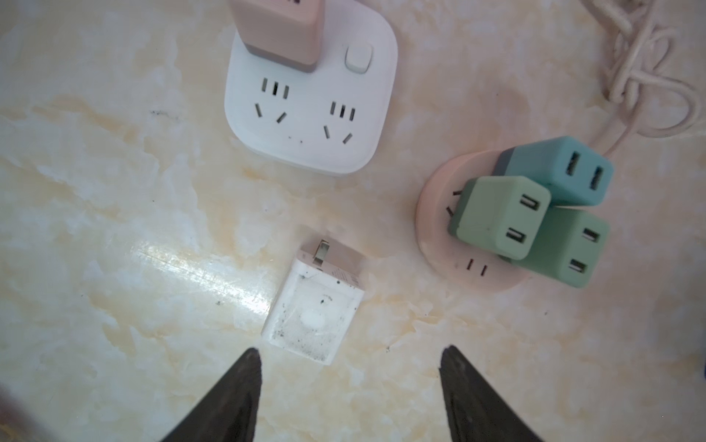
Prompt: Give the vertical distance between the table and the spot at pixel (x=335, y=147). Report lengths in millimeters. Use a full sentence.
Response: Relative to the table, the height of the spot at pixel (x=335, y=147) is 30 millimetres.

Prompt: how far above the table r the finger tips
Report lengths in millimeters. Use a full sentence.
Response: To bring its tips level with the table, the hand must descend 104 millimetres.

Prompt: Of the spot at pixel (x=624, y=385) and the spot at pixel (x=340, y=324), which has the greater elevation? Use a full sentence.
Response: Of the spot at pixel (x=624, y=385) and the spot at pixel (x=340, y=324), the spot at pixel (x=340, y=324) is higher.

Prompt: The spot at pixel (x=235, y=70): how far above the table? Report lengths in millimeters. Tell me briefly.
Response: The spot at pixel (x=235, y=70) is 30 millimetres above the table.

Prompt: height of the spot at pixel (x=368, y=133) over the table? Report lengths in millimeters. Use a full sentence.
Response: Measured up from the table, the spot at pixel (x=368, y=133) is at 29 millimetres.

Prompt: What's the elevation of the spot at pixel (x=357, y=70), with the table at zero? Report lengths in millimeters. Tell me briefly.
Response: The spot at pixel (x=357, y=70) is 30 millimetres above the table.

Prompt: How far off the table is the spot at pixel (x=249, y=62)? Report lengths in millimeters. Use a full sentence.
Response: Relative to the table, the height of the spot at pixel (x=249, y=62) is 30 millimetres.

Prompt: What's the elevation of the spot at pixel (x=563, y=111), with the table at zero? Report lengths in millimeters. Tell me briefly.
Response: The spot at pixel (x=563, y=111) is 0 millimetres above the table.

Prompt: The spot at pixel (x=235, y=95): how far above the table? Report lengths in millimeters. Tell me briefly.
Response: The spot at pixel (x=235, y=95) is 30 millimetres above the table.

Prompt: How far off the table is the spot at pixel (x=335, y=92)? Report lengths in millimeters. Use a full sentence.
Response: Measured up from the table, the spot at pixel (x=335, y=92) is at 29 millimetres.

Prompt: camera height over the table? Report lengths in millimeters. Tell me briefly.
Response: The lens's height over the table is 191 millimetres.

